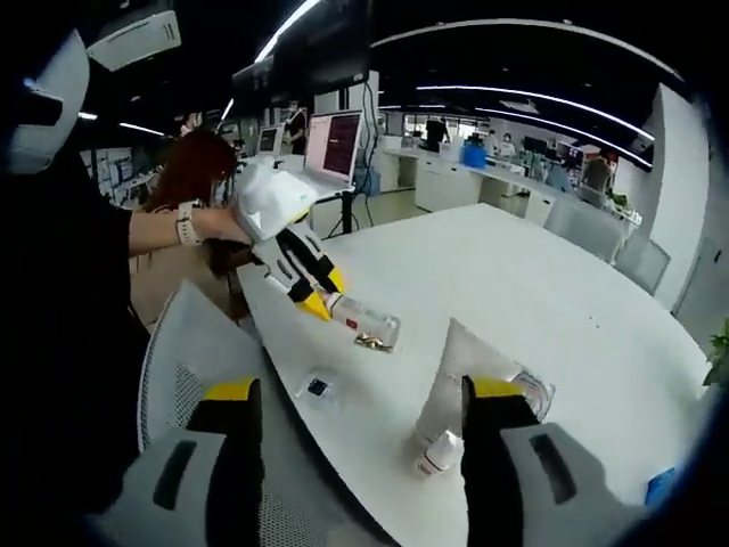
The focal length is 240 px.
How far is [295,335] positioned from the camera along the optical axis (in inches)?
14.94

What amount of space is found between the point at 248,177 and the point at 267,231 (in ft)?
0.191

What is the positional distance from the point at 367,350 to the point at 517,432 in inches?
12.34

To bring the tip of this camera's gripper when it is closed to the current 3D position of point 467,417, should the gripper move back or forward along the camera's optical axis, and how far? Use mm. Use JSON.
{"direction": "back", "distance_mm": 48}

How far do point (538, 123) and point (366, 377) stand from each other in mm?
6117

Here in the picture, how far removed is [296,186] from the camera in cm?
21.9

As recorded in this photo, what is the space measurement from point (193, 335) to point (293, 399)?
154 millimetres

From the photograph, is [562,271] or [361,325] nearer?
[361,325]

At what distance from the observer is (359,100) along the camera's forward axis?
11.887ft

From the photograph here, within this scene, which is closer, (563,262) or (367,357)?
(367,357)

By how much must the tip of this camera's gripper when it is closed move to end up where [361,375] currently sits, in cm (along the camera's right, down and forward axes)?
(-1.3, 9.1, 19.2)

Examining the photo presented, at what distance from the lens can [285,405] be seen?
11.05 inches

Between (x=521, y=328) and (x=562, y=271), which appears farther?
(x=562, y=271)

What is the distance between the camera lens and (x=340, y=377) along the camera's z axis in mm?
315

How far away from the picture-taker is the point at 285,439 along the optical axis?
0.775 ft

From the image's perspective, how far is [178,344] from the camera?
0.185 metres

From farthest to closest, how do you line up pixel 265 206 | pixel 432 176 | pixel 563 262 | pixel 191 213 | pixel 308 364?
pixel 432 176 → pixel 563 262 → pixel 308 364 → pixel 191 213 → pixel 265 206

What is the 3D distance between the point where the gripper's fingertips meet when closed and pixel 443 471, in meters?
0.127

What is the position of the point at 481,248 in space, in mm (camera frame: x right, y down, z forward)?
(357, -71, 661)

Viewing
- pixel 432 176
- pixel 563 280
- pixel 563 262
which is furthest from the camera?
pixel 432 176

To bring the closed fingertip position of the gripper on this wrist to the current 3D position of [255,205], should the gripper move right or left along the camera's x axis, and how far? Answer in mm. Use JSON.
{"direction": "left", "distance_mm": 110}

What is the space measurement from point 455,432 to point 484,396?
9.9 cm

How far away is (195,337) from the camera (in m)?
0.219

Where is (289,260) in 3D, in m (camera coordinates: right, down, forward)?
(-0.089, -0.015, 0.286)

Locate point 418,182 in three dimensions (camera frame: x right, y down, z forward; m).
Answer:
(0.762, -1.225, 3.064)

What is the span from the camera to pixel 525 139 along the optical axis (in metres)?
3.779

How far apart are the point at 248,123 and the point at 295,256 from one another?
4.765 metres
